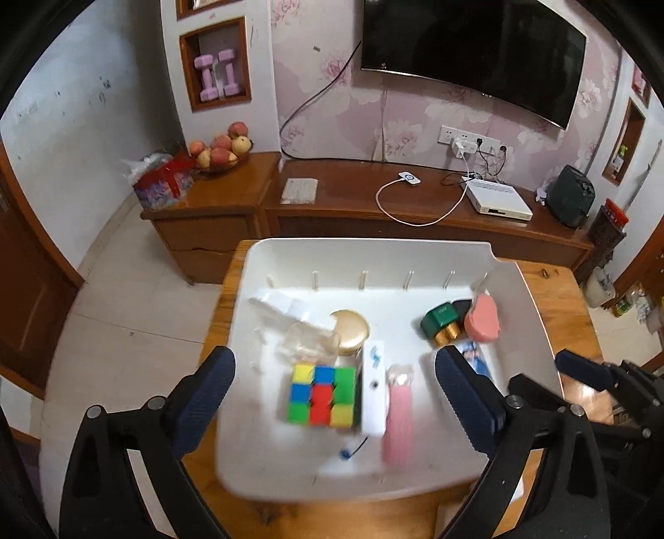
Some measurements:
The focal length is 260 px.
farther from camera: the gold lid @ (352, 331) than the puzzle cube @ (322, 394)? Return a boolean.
True

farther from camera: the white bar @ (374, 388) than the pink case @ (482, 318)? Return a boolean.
False

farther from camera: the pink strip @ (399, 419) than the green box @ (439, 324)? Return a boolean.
False

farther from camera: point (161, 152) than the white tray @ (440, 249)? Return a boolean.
True

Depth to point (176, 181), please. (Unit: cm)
70.7 cm.

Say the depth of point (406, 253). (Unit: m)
0.283 m.

